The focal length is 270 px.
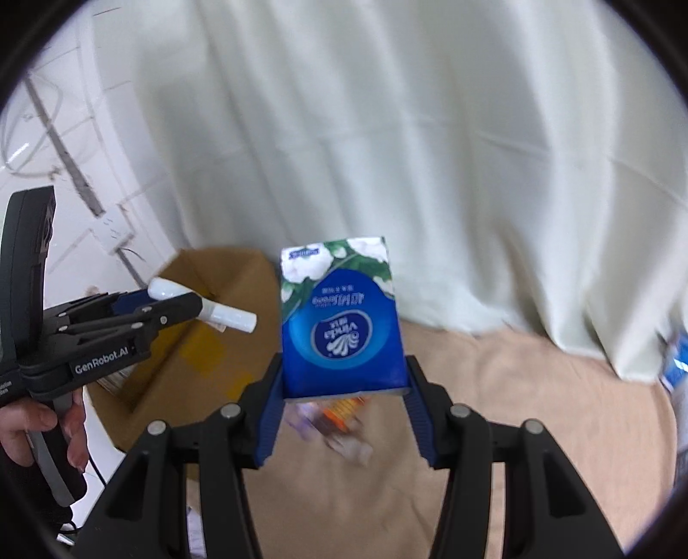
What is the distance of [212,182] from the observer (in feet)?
0.987

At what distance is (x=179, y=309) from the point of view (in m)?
0.153

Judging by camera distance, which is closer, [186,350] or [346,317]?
[346,317]

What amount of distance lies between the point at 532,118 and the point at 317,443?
402mm

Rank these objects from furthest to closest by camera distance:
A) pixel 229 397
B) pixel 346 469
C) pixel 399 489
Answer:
1. pixel 229 397
2. pixel 346 469
3. pixel 399 489

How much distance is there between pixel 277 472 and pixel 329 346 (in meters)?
0.268

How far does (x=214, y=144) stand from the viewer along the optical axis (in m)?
0.263

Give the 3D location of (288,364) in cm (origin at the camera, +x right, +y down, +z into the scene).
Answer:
(-2.3, 3.0, 10.7)

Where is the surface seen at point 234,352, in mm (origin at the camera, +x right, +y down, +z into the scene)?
(-138, 75, 308)

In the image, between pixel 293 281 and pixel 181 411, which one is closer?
pixel 293 281

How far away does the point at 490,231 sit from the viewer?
25.4cm

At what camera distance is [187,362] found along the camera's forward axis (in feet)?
0.791

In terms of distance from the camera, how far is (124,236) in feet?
1.366

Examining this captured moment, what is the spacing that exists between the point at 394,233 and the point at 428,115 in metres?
0.154

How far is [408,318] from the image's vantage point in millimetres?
406

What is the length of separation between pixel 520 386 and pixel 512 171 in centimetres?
25.9

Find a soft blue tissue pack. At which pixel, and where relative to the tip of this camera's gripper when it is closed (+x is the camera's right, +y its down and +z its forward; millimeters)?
[342, 327], offset (-2, -22, -18)

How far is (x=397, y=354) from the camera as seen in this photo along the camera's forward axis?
0.344ft
